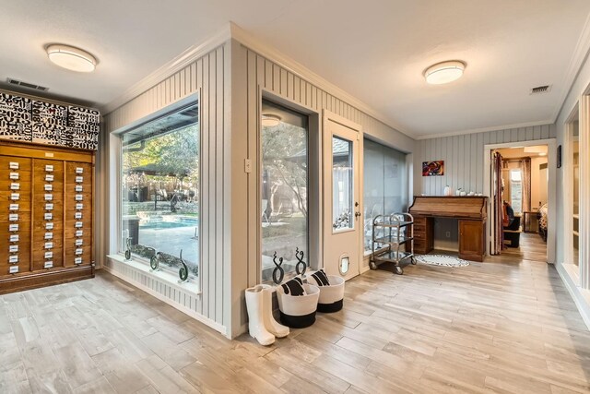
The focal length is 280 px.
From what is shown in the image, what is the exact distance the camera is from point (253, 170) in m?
2.50

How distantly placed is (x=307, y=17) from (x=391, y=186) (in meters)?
4.06

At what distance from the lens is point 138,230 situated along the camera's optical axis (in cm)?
393

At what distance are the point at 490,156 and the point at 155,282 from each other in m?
6.21

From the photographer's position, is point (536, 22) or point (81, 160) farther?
point (81, 160)

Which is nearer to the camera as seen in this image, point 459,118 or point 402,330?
point 402,330

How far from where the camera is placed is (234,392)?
1668 mm

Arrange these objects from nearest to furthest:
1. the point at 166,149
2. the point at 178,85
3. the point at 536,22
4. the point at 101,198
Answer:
the point at 536,22 → the point at 178,85 → the point at 166,149 → the point at 101,198

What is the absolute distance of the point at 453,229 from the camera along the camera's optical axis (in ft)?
19.5

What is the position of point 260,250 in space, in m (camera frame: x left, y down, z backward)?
(0.31, 0.48, -2.53)

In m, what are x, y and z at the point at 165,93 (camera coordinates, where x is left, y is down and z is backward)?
(1.41, -1.12, -3.07)

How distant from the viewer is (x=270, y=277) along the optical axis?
2850 millimetres

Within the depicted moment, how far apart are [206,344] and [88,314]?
1446 mm

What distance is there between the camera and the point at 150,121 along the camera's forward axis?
3600 mm

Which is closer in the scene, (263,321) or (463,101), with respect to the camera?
(263,321)

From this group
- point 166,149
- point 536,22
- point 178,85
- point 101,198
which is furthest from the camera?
point 101,198

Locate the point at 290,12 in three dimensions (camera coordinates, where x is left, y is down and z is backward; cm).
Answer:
(3, -136, -208)

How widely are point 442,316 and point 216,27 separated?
326cm

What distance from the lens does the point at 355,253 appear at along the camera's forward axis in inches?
157

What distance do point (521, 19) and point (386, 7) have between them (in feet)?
3.57

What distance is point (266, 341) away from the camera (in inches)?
85.4

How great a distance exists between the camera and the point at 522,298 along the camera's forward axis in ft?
10.4

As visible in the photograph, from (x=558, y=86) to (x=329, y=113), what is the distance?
279cm
